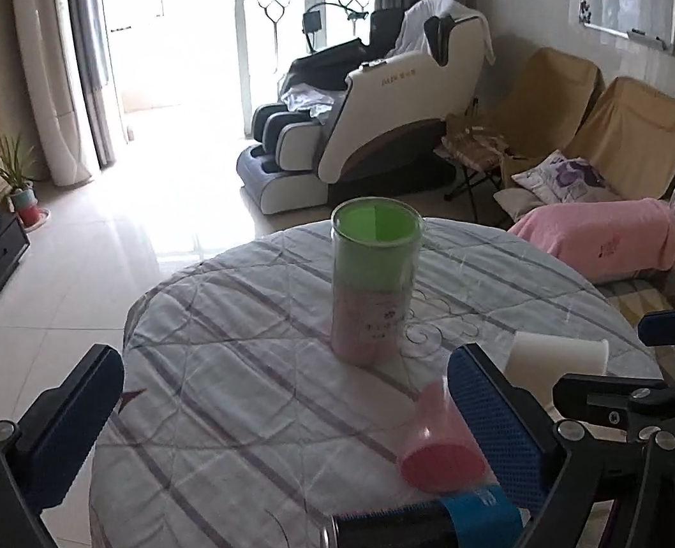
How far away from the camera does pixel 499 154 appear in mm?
1576

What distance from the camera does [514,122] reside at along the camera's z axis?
180.0 cm

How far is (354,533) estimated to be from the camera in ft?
0.583

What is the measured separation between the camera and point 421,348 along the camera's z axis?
357mm

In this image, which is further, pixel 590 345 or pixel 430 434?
pixel 590 345

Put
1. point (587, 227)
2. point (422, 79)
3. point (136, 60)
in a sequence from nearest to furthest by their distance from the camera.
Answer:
point (587, 227), point (422, 79), point (136, 60)

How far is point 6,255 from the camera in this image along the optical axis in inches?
52.64

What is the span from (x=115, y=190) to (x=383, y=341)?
2259 mm

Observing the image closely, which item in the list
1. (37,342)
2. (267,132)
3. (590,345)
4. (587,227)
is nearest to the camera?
(590,345)

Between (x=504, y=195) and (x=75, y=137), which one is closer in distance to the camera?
(x=504, y=195)

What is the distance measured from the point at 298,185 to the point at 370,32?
110.4 centimetres

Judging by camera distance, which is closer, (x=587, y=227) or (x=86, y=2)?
(x=587, y=227)

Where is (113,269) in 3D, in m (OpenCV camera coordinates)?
(-0.954, -0.004, 1.495)

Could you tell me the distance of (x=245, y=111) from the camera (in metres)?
2.587

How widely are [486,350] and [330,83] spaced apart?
1.993 meters

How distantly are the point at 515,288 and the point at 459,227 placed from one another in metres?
0.130

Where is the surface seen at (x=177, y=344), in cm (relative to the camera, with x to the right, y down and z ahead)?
(-14.6, 6.8, 34.1)

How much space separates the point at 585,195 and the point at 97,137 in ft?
9.129

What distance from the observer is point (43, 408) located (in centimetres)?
6.8

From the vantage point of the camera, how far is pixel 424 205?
198.3 cm

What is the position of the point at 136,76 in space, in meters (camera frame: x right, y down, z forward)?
(-1.623, -1.621, 2.626)

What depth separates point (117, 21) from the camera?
2.287 m

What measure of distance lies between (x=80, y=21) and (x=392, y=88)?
2.010m
